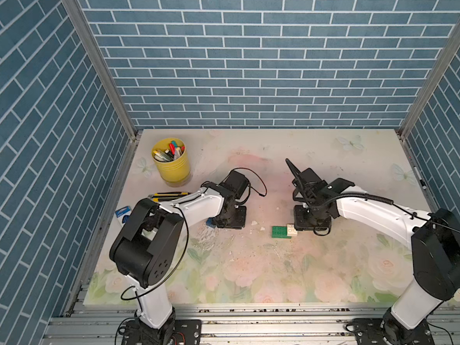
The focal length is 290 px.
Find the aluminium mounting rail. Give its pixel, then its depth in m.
(241, 344), 0.745 m
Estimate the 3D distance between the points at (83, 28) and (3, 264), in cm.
68.8
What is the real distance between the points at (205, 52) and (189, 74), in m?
0.110
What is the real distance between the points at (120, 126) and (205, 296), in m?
0.769
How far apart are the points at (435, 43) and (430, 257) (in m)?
0.810
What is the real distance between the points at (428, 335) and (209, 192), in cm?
69.1
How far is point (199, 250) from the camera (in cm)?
90.2
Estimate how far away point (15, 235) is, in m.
0.662
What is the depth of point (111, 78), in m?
1.049
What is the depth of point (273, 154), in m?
1.174
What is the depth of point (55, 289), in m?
0.794
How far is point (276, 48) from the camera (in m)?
0.977
